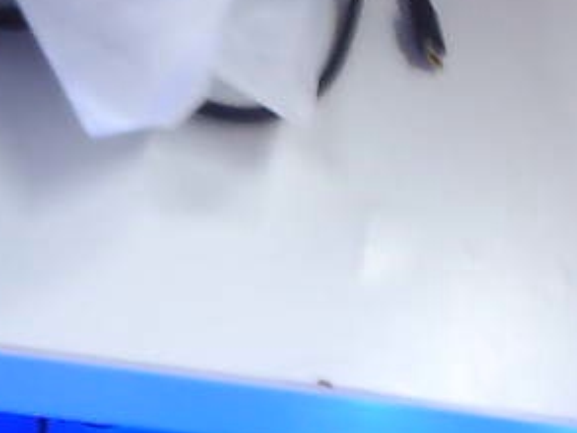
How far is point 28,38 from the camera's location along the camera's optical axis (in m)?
0.25

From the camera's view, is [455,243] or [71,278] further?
[455,243]

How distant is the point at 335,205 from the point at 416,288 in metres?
0.03

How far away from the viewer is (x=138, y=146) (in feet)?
0.75

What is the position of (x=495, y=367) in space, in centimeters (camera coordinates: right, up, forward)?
(4.7, -3.4, 20.2)

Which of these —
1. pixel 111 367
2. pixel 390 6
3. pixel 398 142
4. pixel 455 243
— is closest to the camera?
pixel 111 367

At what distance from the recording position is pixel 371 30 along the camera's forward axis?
0.28 m

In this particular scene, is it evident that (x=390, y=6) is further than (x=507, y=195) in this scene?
Yes

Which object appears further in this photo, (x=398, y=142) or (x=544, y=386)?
(x=398, y=142)

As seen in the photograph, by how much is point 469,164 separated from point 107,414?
0.12 meters

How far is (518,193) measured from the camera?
0.24 m

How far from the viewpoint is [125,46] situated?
0.20m

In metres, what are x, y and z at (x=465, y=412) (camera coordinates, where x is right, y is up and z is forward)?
(0.038, -0.042, 0.193)

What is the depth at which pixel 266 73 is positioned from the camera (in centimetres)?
21.8

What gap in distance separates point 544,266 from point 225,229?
0.08m

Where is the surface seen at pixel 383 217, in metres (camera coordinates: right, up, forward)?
(0.024, 0.000, 0.227)

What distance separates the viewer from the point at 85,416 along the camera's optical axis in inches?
7.54

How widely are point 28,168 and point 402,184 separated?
0.312 ft

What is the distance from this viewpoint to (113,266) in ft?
0.66

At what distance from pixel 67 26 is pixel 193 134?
1.92 inches

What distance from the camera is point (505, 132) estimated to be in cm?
25.8

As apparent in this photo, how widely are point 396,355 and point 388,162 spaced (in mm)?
62

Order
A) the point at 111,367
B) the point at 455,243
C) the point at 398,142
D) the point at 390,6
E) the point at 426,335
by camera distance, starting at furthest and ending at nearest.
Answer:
the point at 390,6 > the point at 398,142 > the point at 455,243 > the point at 426,335 > the point at 111,367
